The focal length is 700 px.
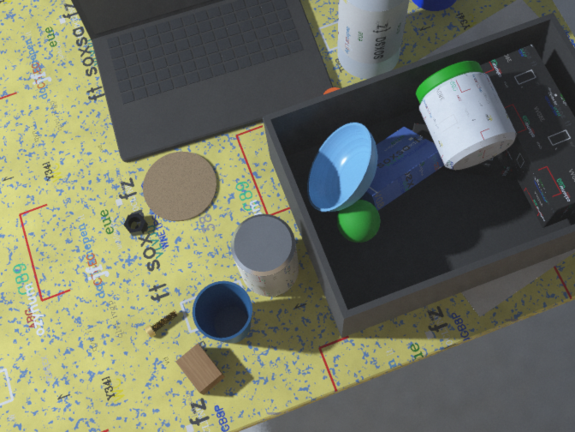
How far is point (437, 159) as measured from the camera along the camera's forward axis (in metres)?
0.84

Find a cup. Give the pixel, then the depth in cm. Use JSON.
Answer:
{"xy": [222, 312], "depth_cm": 87.4}

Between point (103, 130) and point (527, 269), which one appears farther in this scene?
point (103, 130)

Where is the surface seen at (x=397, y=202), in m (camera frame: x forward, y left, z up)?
(0.910, -0.143, 0.017)

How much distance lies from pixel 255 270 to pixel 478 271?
0.815ft

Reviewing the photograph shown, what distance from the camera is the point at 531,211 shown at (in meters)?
0.90

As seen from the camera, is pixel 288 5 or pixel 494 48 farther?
pixel 288 5

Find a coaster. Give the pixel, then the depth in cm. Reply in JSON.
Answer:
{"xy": [180, 186], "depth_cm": 93.5}

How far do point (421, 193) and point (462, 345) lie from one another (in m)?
0.96

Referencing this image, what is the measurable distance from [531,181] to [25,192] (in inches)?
25.90

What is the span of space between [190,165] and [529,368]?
1.16 metres

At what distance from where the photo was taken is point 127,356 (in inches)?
34.11

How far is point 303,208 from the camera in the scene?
79.0cm

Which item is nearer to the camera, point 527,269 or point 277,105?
point 527,269

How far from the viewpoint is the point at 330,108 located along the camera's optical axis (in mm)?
860

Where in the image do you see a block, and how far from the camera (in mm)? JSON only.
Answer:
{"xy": [200, 369], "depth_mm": 826}

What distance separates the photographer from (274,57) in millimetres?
983

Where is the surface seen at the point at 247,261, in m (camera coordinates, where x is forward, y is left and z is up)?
(0.784, 0.045, -0.051)

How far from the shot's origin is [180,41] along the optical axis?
3.281 ft

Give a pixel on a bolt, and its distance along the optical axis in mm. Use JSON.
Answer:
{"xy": [160, 324], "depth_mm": 866}

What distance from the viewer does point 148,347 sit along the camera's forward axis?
0.87m
